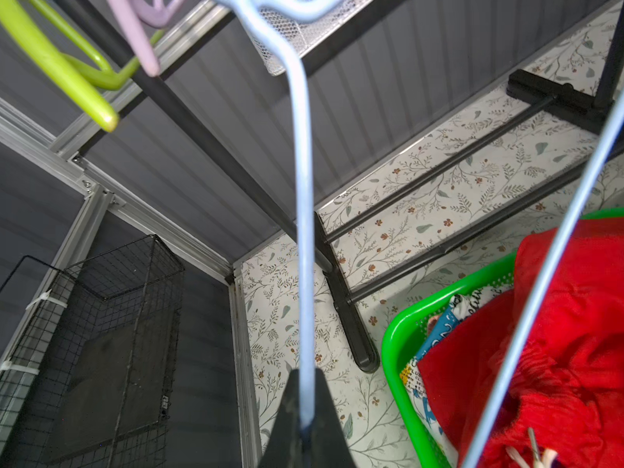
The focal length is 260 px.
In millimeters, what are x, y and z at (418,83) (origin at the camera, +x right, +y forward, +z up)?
(250, 626, 334)

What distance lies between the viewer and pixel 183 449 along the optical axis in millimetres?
442

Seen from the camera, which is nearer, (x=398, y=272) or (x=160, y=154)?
(x=398, y=272)

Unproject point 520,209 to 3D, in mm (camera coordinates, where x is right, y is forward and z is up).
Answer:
(353, 455, 40)

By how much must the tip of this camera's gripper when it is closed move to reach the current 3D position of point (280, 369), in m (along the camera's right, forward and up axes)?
(-0.063, 0.443, -0.211)

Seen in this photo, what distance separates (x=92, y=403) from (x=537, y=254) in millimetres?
510

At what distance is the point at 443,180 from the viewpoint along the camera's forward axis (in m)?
0.582

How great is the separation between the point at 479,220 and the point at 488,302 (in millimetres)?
227

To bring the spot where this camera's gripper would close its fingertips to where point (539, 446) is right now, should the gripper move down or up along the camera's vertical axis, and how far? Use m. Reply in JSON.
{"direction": "down", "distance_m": 0.079}

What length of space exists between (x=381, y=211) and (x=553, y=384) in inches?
17.05

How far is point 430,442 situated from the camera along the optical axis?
30.4cm

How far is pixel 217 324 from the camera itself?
26.85 inches

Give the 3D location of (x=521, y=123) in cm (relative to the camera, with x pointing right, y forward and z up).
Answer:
(41.9, 53.8, 20.7)

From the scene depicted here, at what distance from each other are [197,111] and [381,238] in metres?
0.460

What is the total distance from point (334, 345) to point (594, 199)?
48.8 centimetres

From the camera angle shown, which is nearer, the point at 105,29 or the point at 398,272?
the point at 105,29

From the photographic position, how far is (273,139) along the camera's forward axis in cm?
61.4

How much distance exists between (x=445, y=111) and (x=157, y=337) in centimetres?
78.7

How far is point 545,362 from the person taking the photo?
0.212 metres

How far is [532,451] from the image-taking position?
0.175m

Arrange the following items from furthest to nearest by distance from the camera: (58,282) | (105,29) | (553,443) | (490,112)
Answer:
(490,112) > (58,282) > (105,29) > (553,443)

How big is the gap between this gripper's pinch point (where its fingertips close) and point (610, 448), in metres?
0.208

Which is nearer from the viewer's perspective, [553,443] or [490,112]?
[553,443]

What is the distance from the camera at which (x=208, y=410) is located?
1.712 feet

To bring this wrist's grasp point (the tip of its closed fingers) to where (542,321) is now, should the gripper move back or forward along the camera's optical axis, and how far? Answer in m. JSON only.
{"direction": "forward", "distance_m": 0.124}

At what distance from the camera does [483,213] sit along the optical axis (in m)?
0.505

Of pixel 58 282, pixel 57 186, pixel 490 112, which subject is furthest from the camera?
pixel 490 112
